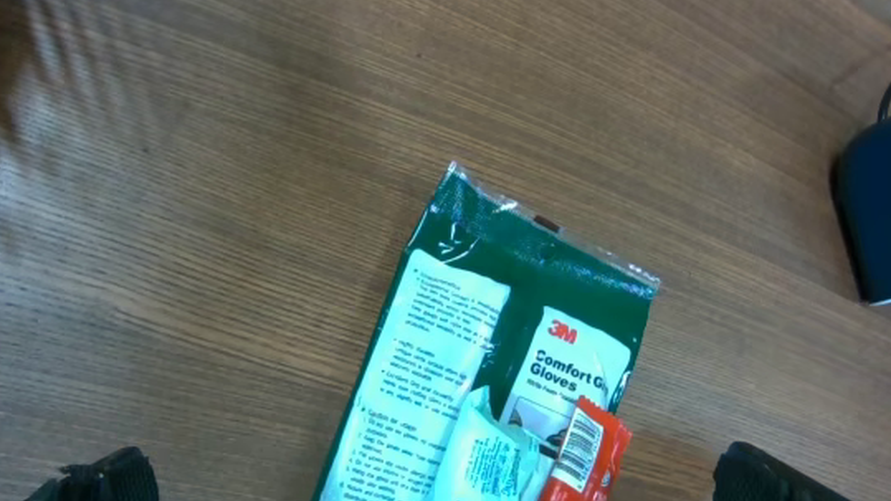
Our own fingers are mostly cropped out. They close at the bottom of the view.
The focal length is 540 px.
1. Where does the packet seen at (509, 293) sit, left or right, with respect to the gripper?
right
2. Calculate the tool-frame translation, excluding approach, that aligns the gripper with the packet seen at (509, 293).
right by 36 millimeters, down by 46 millimeters
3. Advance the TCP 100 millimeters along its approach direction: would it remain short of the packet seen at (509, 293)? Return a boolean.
true
